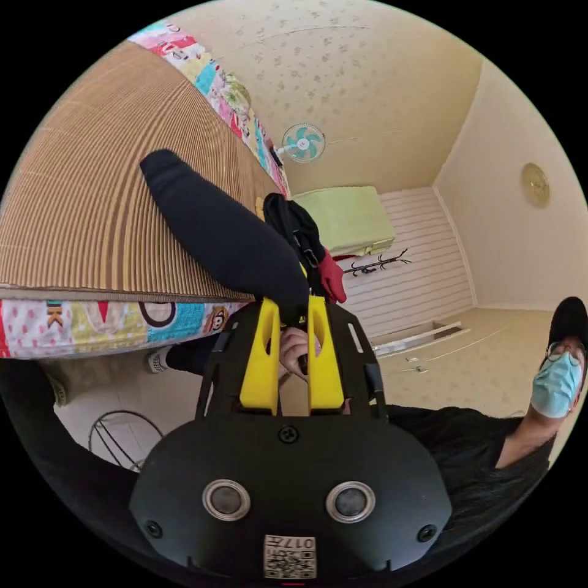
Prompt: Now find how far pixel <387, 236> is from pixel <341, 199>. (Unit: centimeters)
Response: It's about 96.5 centimeters.

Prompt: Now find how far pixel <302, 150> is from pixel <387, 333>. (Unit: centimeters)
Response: It's about 300.1 centimeters.

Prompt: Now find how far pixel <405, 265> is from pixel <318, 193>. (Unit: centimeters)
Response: It's about 198.1 centimeters.

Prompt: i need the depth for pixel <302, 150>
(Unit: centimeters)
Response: About 141.7 centimeters.

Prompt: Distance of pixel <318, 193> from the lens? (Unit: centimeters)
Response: It's roughly 255.9 centimeters from the lens.

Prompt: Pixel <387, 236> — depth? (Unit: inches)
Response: Roughly 97.4 inches from the viewpoint.

